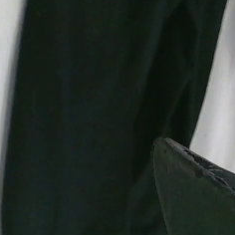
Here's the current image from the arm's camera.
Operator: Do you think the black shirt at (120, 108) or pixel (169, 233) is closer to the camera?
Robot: Pixel (169, 233).
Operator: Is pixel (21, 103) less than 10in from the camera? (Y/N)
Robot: Y.
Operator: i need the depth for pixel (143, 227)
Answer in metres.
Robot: 0.39m.
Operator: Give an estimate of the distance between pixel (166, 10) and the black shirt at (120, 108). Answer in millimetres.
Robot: 82mm.
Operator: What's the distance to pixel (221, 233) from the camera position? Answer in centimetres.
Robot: 10cm.
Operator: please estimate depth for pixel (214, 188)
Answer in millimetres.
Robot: 103mm.
